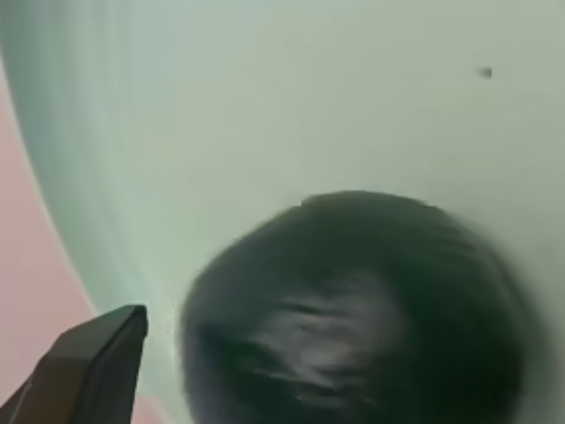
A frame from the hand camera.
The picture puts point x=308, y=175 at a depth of sixteen centimetres.
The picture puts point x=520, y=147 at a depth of twelve centimetres.
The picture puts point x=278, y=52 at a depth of fifteen centimetres.
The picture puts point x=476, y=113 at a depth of thirteen centimetres.
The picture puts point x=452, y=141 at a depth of thirteen centimetres.
